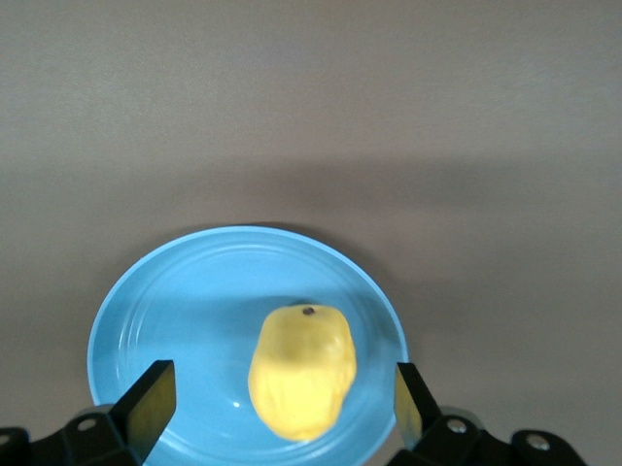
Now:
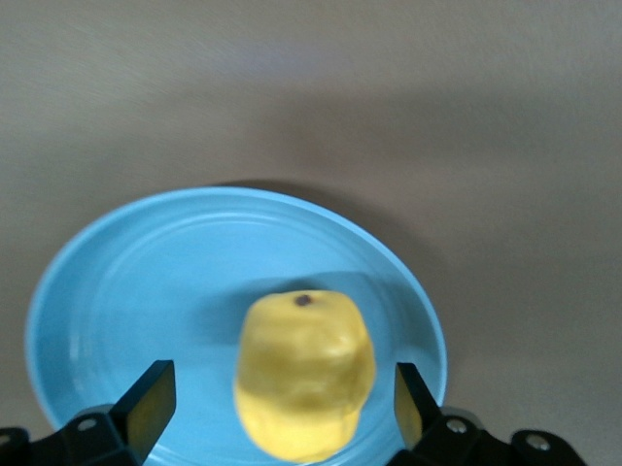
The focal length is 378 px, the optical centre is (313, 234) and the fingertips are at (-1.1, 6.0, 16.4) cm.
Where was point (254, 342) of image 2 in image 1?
[271, 340]
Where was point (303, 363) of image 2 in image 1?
[307, 356]
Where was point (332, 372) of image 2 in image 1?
[327, 363]
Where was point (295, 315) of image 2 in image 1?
[303, 321]
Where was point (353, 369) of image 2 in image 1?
[342, 361]
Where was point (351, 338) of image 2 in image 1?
[342, 339]
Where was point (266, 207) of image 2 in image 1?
[283, 241]
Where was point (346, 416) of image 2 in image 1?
[335, 398]
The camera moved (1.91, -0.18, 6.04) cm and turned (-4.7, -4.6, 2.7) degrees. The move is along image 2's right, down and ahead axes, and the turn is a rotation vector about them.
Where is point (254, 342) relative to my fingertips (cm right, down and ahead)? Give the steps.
Same point in image 1: (271, 340)
Lens distortion: small
Without the rotation = (271, 340) rotated by (4.7, 4.6, -2.7) degrees = (306, 308)
Shift in x = 306 − 254 = 52 px
Pixels from centre = 306 − 313 = -7 px
Depth = (focal length × move right − pixels from centre × move ahead) / shift = (378 × 1.91 − (-7) × 6.04) / 52 = (721.98 − (-42.28)) / 52 = 764.26 / 52 = 14.7 cm
Right of the camera = (x − centre x) × depth / focal length = (254 − 313) × 14.7 / 378 = -2.3 cm
Down from the camera = (y − centre y) × depth / focal length = (342 − 234) × 14.7 / 378 = 4.2 cm
From the fingertips = (right, down, depth) − fingertips = (-2.3, 4.2, 14.7) − (-1.1, 6.0, 16.4) = (-1.2, -1.8, -1.7) cm
Between the fingers? no
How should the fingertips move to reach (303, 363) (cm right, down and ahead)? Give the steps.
Same point in image 1: (307, 356)
Lens distortion: small
Without the rotation = (307, 356) rotated by (4.7, 4.6, -2.7) degrees = (342, 322)
Shift in y = 322 − 363 = -41 px
Pixels from centre = 322 − 234 = 88 px
Depth = (focal length × move down − pixels from centre × move ahead) / shift = (378 × (-0.18) − 88 × 6.04) / (-41) = (-68.04 − 531.52) / (-41) = -599.56 / (-41) = 14.6 cm
Right of the camera = (x − centre x) × depth / focal length = (303 − 313) × 14.6 / 378 = -0.4 cm
Down from the camera = (y − centre y) × depth / focal length = (363 − 234) × 14.6 / 378 = 5.0 cm
From the fingertips = (right, down, depth) − fingertips = (-0.4, 5.0, 14.6) − (-1.1, 6.0, 16.4) = (0.7, -1.0, -1.8) cm
Between the fingers? maybe
